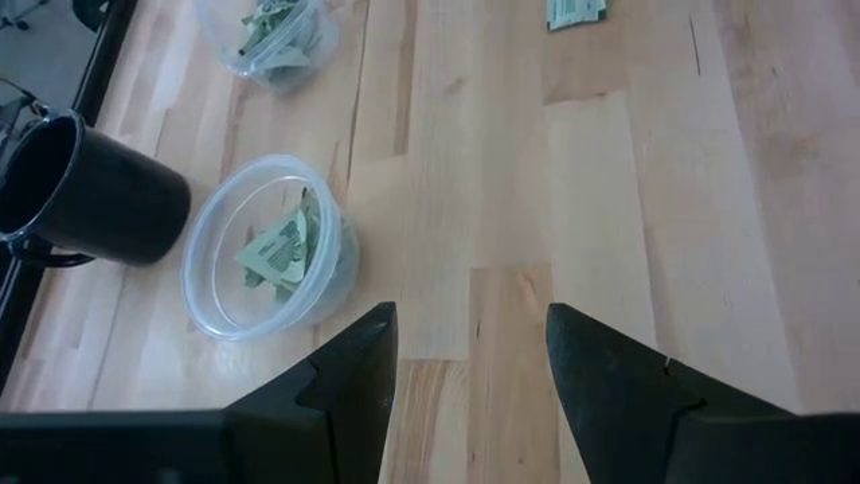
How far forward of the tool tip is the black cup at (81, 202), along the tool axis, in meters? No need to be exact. ~0.18 meters
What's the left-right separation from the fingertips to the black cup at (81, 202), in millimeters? 246 millimeters to the left
